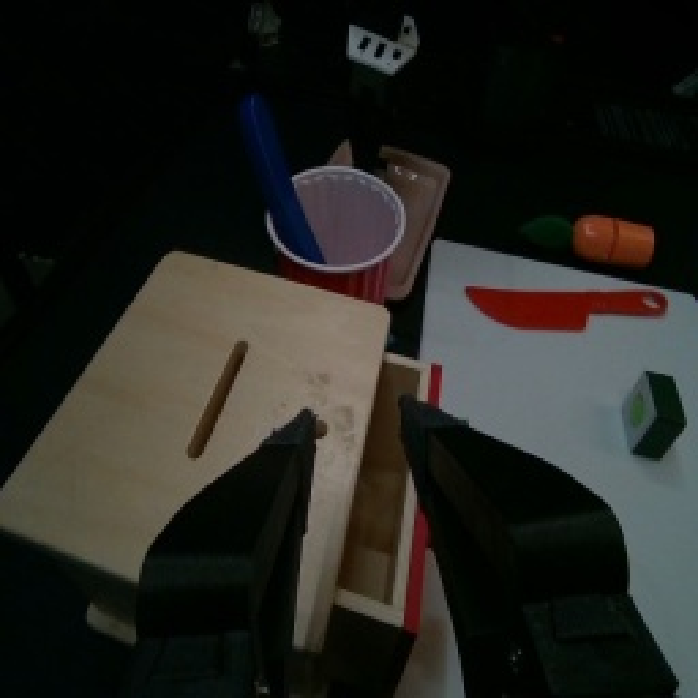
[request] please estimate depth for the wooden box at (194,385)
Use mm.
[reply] 210mm
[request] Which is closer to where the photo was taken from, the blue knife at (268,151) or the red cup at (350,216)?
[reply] the blue knife
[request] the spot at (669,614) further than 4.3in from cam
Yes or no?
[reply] yes
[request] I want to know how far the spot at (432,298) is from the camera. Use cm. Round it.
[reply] 40cm
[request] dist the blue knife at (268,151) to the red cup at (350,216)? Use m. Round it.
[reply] 0.09m
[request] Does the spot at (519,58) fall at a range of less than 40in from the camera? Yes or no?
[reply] yes
